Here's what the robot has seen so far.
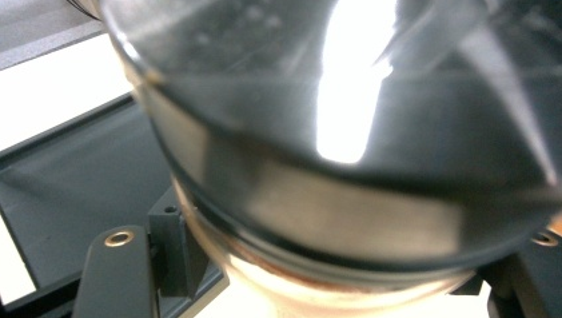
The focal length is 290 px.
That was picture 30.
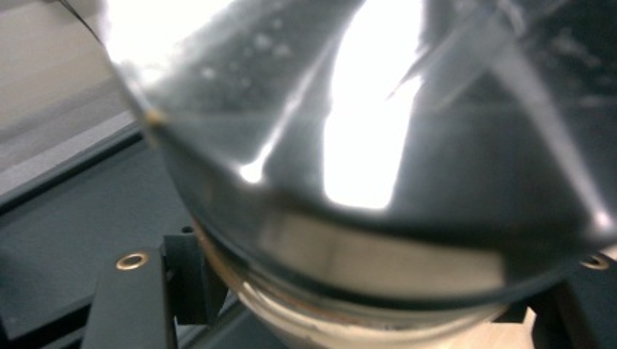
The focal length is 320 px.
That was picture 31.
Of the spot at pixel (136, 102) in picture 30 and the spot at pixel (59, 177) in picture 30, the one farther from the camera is the spot at pixel (136, 102) in picture 30.
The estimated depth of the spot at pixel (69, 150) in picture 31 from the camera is 1338 mm.
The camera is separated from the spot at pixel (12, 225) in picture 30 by 217 mm.
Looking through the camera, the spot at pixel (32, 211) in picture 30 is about 224 mm away.
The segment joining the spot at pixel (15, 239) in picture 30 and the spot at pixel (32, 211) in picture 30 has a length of 22 mm.
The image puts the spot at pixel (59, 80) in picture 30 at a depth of 305 mm.
